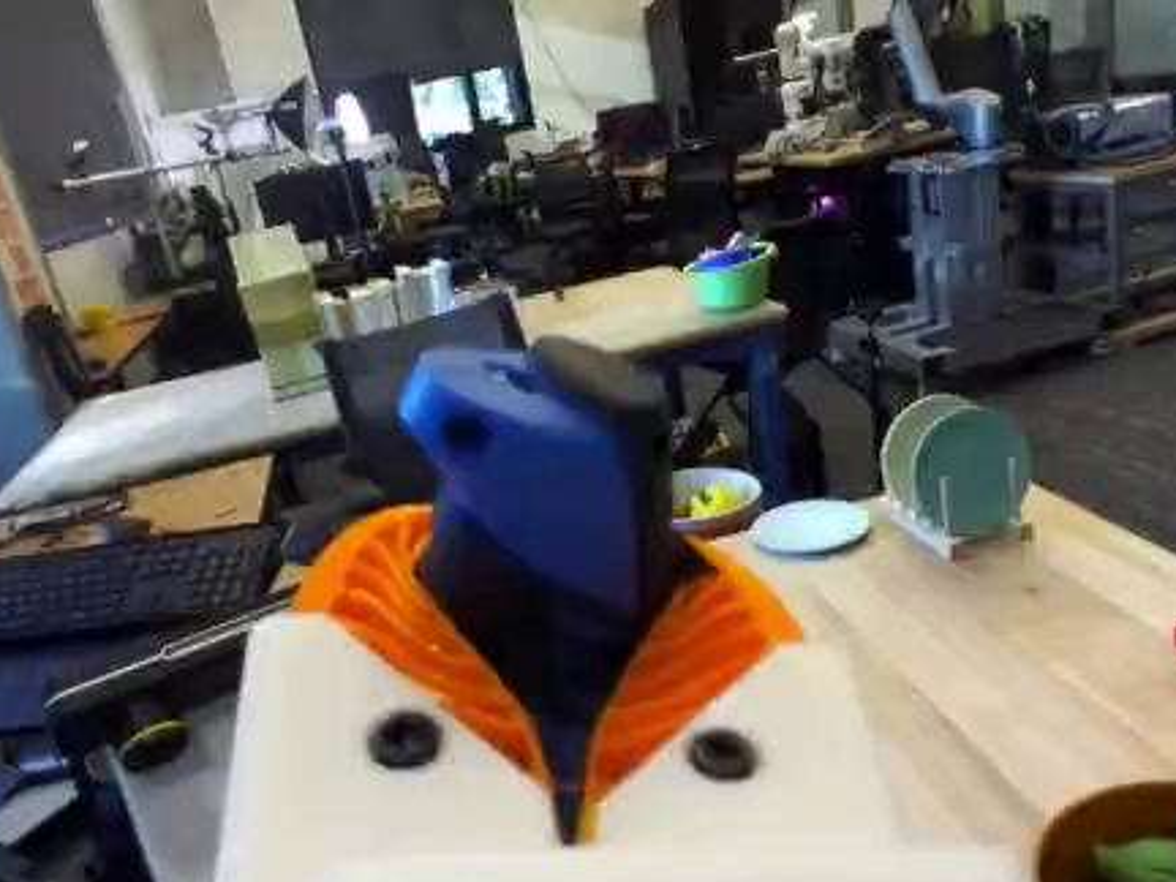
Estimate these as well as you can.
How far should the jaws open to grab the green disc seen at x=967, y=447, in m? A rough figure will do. 0.11
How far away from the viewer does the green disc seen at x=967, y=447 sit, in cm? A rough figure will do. 88
